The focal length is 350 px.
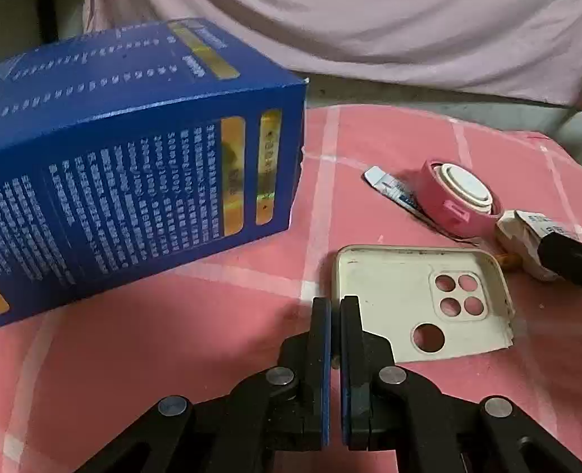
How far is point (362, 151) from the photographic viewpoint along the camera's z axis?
21.6cm

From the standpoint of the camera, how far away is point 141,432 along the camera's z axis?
0.060m

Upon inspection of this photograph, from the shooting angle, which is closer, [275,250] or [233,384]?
[233,384]

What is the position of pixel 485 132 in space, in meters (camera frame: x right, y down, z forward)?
(0.170, -0.092, 0.259)

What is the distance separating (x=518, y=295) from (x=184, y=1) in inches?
39.97

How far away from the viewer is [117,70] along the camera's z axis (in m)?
0.107

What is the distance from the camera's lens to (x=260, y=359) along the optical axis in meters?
0.118

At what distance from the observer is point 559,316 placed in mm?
141

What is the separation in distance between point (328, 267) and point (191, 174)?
7.0cm

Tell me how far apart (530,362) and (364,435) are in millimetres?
108

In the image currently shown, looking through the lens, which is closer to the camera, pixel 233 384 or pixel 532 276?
pixel 233 384

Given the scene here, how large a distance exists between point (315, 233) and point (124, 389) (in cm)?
10.6

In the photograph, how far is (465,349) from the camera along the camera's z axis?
123mm

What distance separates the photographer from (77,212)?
97 millimetres

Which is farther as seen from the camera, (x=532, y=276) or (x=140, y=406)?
(x=532, y=276)

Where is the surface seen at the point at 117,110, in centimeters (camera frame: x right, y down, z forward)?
(-5.1, -3.5, 8.6)

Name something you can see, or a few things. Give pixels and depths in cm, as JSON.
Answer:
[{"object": "blue-white sachet", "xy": [388, 186], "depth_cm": 19.3}, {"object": "big blue carton", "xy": [87, 189], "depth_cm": 9.4}, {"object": "pink checked tablecloth", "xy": [160, 374], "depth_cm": 10.9}, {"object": "cream phone case", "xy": [418, 301], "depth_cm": 13.6}]

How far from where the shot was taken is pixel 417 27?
30.74 inches
